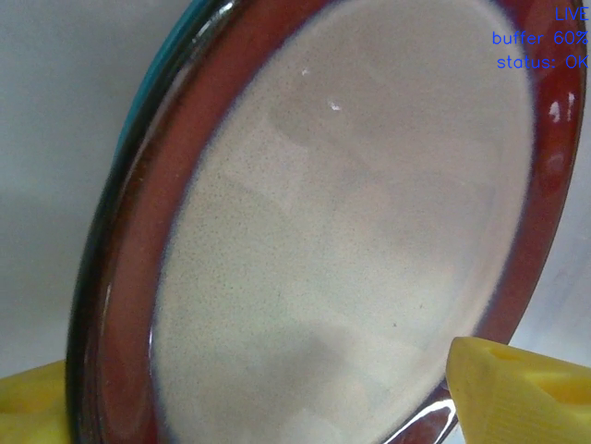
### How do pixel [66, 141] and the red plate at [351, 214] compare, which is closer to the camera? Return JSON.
{"answer": "pixel [66, 141]"}

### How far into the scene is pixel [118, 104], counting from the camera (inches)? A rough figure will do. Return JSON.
{"answer_in": 3}

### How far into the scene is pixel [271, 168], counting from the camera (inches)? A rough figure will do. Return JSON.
{"answer_in": 4}

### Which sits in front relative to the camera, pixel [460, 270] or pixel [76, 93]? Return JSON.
{"answer": "pixel [76, 93]"}

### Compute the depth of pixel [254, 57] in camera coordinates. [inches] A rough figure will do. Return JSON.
{"answer_in": 4}

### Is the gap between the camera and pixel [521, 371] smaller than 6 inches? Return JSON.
{"answer": true}

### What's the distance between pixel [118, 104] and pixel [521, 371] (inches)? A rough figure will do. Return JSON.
{"answer_in": 4}

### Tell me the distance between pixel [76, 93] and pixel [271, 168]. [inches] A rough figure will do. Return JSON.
{"answer_in": 2}

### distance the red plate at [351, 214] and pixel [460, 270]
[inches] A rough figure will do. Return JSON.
{"answer_in": 4}

